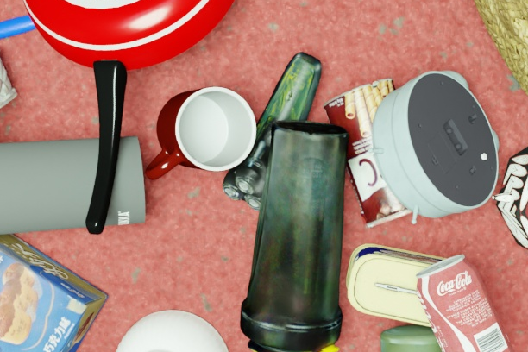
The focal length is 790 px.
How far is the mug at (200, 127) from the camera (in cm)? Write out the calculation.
Opposite edges: (156, 131), (256, 131)
True span: about 9.0 cm
Apparent span = 256 - 156 = 100 px
Distance = focal length * true span / apparent span = 790 * 9.0 / 100 = 71.1 cm
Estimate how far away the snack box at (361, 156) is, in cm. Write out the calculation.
Opposite edges: (356, 87), (401, 217)
True span: about 12.6 cm
Apparent span = sqrt((401 - 356)^2 + (217 - 87)^2) = 138 px
Distance = focal length * true span / apparent span = 790 * 12.6 / 138 = 72.1 cm
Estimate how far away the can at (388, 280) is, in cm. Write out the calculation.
Opposite edges: (356, 247), (429, 326)
True span: about 9.7 cm
Apparent span = sqrt((429 - 356)^2 + (326 - 247)^2) = 108 px
Distance = focal length * true span / apparent span = 790 * 9.7 / 108 = 71.0 cm
